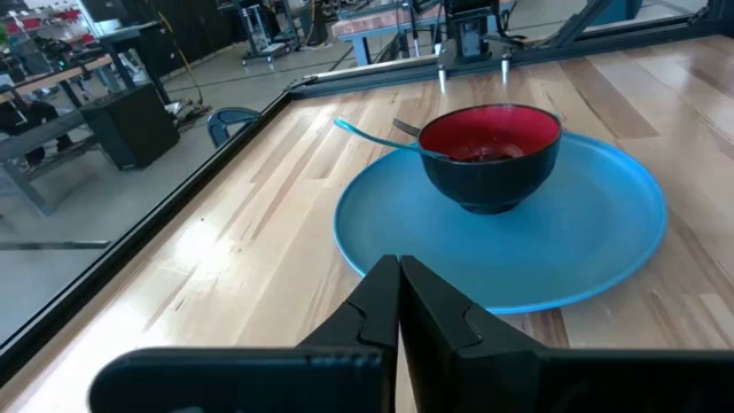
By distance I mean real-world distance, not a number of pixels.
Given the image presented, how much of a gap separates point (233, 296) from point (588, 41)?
2.192ft

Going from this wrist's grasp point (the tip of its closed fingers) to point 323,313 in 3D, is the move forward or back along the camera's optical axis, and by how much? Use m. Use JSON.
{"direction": "forward", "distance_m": 0.154}

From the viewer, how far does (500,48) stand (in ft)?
2.114

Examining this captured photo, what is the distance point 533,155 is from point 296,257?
205mm

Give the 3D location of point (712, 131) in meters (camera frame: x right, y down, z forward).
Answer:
(0.327, -0.075, 0.351)

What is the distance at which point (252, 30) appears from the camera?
404.7 centimetres

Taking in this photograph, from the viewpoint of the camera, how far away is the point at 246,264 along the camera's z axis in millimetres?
332

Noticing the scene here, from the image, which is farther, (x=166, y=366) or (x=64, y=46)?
(x=64, y=46)

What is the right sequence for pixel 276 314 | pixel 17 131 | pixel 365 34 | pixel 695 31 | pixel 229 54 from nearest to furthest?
pixel 276 314 → pixel 695 31 → pixel 365 34 → pixel 17 131 → pixel 229 54

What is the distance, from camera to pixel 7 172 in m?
2.335

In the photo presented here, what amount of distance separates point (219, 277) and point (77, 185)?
10.572 feet

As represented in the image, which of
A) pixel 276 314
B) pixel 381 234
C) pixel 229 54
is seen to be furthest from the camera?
pixel 229 54

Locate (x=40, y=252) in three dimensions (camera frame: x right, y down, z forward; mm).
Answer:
(-1833, 239, 2043)

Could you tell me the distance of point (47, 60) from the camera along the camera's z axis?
2.494 metres

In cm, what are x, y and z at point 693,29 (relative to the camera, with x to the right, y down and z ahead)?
(49.8, -27.8, 56.7)

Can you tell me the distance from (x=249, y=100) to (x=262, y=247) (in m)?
3.082

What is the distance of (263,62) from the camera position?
415.1cm

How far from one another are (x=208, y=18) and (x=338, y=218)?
15.030 ft

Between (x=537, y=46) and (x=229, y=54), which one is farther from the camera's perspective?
(x=229, y=54)

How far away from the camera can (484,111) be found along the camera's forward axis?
0.337m

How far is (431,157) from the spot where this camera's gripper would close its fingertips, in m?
0.181

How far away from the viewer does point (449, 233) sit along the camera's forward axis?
299 millimetres

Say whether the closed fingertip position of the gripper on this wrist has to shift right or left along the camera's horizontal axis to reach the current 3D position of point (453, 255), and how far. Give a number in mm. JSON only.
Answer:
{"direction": "right", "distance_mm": 52}

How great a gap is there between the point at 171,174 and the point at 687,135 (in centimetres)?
272.5

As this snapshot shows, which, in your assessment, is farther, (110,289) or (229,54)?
(229,54)

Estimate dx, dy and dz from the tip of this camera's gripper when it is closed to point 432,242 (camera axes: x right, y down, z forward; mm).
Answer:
(40, 7, 185)

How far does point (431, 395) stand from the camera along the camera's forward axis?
7.2 cm
